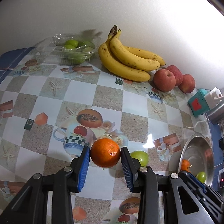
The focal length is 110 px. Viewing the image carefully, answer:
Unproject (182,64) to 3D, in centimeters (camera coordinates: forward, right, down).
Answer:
(34.6, 30.1, -20.8)

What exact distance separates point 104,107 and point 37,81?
0.192 meters

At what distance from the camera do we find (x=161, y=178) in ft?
0.211

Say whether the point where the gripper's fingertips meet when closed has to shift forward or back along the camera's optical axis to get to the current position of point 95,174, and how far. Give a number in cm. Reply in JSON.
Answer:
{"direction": "forward", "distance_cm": 3.8}

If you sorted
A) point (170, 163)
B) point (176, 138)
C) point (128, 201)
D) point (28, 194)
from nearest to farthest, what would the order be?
point (28, 194) < point (128, 201) < point (170, 163) < point (176, 138)

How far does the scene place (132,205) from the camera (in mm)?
145

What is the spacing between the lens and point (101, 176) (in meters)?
0.165

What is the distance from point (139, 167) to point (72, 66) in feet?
1.001

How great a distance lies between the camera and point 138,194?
160mm

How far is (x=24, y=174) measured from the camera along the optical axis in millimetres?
124

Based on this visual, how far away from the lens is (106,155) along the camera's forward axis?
10.7 cm

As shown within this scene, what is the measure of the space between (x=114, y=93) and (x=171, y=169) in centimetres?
23.7

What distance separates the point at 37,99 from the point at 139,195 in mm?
306

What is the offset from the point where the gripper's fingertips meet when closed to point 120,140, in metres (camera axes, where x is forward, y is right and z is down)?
(0.079, 0.028, 0.011)

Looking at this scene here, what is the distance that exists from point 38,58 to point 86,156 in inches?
14.65

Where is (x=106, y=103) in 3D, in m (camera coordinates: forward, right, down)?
(0.238, -0.012, -0.020)

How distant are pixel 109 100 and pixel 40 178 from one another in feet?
0.685

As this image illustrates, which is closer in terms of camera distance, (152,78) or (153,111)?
(153,111)

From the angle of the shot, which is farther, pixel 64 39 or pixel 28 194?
pixel 64 39

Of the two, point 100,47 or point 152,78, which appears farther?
point 152,78

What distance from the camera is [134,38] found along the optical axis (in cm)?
30.4

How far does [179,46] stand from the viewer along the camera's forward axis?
290 mm

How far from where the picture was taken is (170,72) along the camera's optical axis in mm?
284

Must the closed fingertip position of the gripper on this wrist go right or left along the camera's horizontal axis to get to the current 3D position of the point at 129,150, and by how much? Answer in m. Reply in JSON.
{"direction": "right", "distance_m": 0.045}

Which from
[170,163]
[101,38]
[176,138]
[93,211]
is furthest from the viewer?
[101,38]

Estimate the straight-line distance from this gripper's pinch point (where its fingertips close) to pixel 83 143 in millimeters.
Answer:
74

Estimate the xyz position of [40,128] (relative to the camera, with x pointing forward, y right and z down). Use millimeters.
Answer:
(176, -144, 32)
